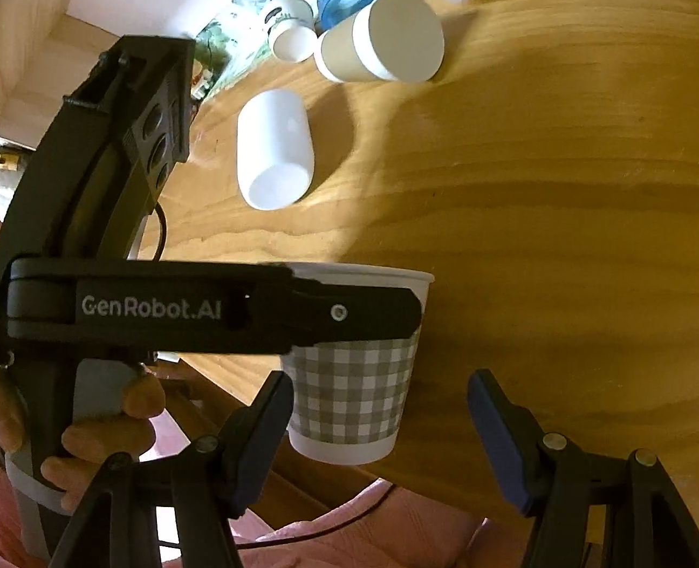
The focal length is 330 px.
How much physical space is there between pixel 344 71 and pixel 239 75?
1.246ft

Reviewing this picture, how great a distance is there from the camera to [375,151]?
22.0 cm

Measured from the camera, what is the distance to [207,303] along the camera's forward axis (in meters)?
0.07

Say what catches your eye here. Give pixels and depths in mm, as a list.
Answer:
- white lid (382, 44): 170 mm

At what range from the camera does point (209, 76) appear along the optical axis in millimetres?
545

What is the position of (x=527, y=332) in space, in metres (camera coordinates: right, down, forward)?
(0.081, 0.022, 0.135)

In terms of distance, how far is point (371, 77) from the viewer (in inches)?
8.09

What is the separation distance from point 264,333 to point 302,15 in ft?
1.23

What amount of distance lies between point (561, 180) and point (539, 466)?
0.14 m

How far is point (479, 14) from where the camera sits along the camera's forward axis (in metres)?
0.19

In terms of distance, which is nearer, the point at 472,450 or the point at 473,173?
the point at 472,450

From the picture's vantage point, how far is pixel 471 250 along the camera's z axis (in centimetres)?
16.1

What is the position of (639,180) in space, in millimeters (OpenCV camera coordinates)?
(137, -51, 108)

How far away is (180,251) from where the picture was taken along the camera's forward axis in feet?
1.36

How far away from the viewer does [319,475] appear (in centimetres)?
106.0

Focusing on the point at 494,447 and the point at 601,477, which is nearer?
the point at 601,477

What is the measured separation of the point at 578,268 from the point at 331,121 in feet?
0.73

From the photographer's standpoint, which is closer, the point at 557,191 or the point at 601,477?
the point at 601,477
